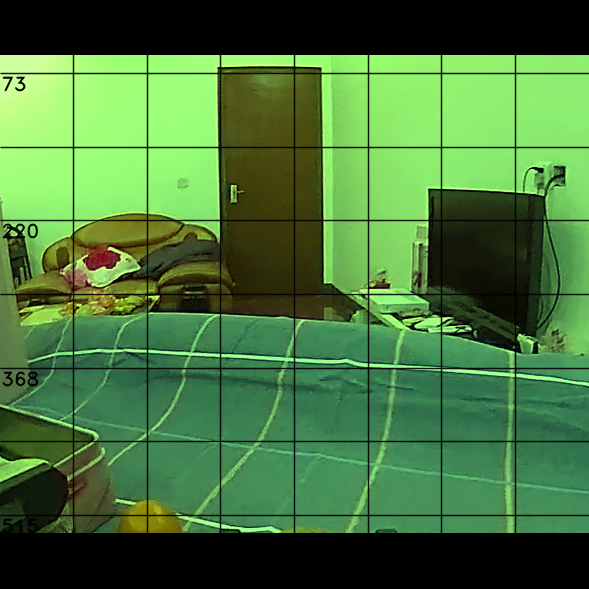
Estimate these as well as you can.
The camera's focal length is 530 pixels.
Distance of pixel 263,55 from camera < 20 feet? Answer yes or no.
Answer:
Yes
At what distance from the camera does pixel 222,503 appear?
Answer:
Roughly 0.9 feet
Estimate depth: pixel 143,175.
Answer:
Roughly 13.7 feet
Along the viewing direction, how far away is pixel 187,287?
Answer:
Roughly 11.0 feet
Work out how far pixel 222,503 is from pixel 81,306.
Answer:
Roughly 6.5 feet
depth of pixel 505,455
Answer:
Roughly 1.1 feet
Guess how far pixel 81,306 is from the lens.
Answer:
Roughly 6.8 feet
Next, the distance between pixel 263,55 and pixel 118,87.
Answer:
Roughly 4.1 feet
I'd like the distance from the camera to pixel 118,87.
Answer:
Roughly 13.2 feet
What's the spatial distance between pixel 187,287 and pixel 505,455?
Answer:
Roughly 10.3 feet
